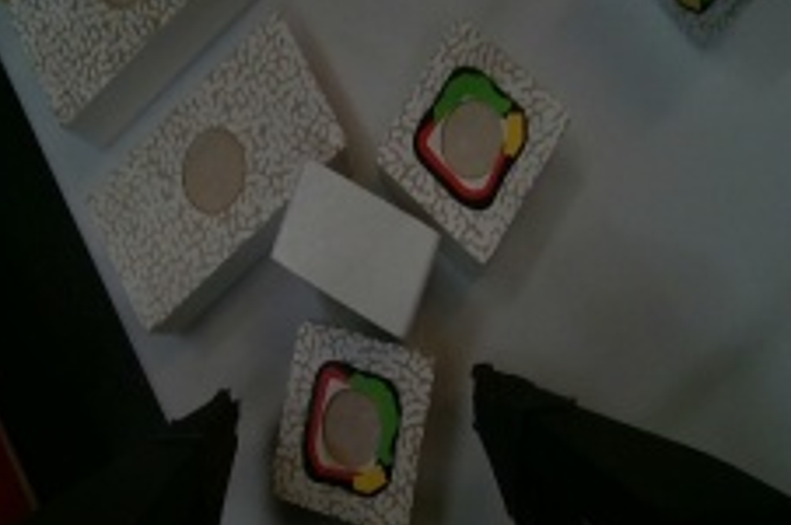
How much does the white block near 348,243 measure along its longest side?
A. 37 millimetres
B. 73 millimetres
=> A. 37 millimetres
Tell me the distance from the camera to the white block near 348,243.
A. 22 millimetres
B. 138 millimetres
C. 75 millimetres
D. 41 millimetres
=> B. 138 millimetres
